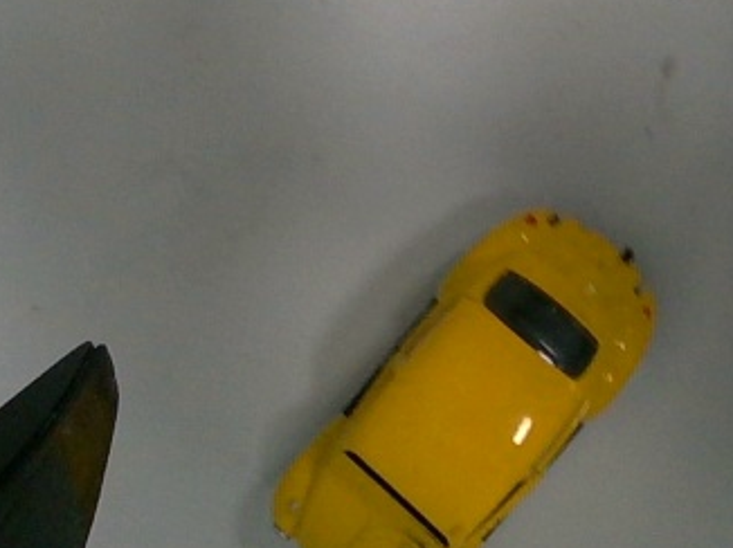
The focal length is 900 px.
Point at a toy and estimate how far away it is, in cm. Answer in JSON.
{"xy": [471, 421], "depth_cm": 18.0}
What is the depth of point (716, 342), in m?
0.20
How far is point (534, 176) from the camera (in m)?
0.22
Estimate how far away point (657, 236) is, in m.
0.21
